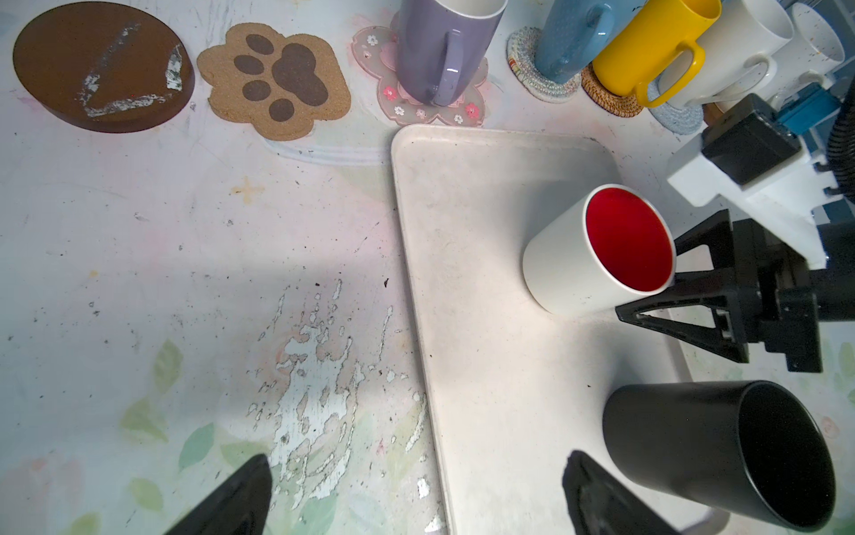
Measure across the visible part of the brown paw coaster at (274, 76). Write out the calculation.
True size ~ 12.3 cm
Edges: (210, 104), (334, 55)
Size in the image = sqrt((334 - 210)**2 + (104 - 55)**2) = 133 px
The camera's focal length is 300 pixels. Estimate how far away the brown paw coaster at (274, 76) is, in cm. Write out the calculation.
Distance = focal length * true size / size in the image = 300 * 12.3 / 133 = 27.7 cm
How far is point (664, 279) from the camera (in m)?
0.217
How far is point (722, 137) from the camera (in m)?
0.163
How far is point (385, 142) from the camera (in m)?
0.286
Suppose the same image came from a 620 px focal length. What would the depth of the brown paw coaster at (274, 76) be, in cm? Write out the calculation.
Distance = focal length * true size / size in the image = 620 * 12.3 / 133 = 57.3 cm
